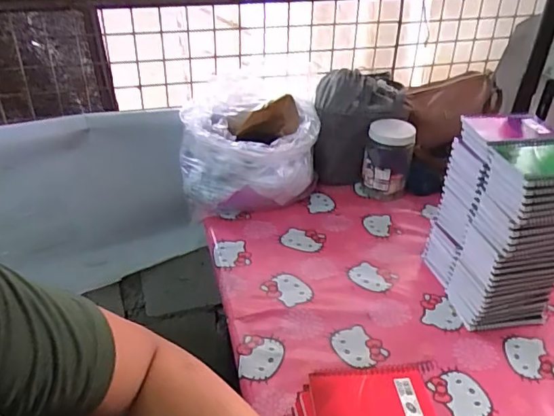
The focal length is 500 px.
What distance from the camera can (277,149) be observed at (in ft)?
3.191

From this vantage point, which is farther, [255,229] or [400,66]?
[400,66]

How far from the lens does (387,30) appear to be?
1183 mm

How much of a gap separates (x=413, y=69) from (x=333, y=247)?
0.553 m

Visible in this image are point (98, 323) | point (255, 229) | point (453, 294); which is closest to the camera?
point (98, 323)

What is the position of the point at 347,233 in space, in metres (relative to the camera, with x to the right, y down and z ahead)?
(0.141, 0.051, 1.008)

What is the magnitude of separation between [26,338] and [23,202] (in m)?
0.861

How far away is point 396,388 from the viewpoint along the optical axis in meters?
0.576

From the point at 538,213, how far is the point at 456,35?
0.712m

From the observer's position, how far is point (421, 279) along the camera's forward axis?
0.889m

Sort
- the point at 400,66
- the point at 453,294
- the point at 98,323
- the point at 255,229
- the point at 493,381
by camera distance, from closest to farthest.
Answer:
the point at 98,323 < the point at 493,381 < the point at 453,294 < the point at 255,229 < the point at 400,66

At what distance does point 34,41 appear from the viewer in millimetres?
1024

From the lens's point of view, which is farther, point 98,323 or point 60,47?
point 60,47

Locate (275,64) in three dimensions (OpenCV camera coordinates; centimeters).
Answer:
(-0.4, -31.8, 111.8)

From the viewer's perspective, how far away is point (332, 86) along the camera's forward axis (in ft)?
3.413

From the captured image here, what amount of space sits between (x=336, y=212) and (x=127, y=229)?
0.478 m

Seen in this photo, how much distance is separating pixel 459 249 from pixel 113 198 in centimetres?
73.5

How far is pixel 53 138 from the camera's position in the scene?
41.30 inches

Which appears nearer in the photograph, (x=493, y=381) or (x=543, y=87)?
(x=493, y=381)

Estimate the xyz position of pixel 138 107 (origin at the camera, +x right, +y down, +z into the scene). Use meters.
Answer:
(-0.300, -0.218, 1.091)

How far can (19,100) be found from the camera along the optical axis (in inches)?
39.65

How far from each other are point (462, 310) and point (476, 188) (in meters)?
0.204

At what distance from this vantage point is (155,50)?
1031mm
